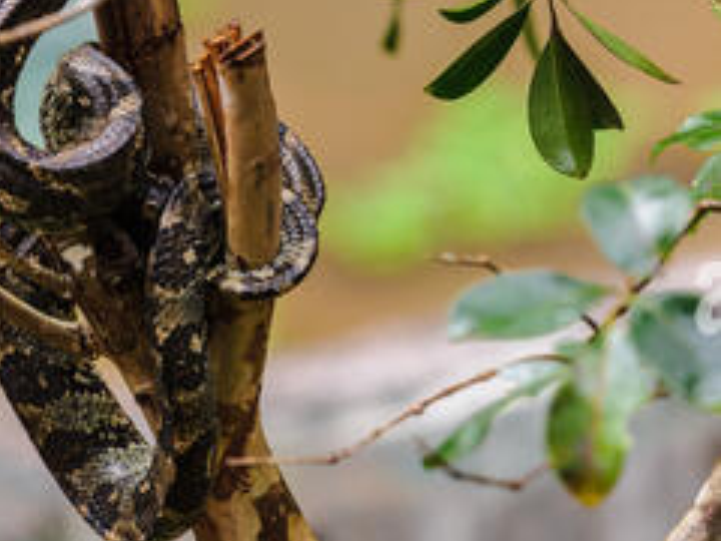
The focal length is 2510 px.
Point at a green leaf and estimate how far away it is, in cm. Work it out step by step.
Position in the image: (596, 416)
Edges: (578, 500), (617, 329)
Size in the image = √((617 - 578)² + (500 - 329)²) = 175 px
Actual size ≈ 5.9 cm
Depth = focal length · actual size / size in the image = 2510 · 5.9 / 175 = 84.6 cm
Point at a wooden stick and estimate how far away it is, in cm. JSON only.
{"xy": [241, 329], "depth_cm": 112.1}
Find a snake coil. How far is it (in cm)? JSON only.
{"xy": [112, 130], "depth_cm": 107.0}
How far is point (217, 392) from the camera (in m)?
1.128
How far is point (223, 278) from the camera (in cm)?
109.7
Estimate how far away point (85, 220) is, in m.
1.083
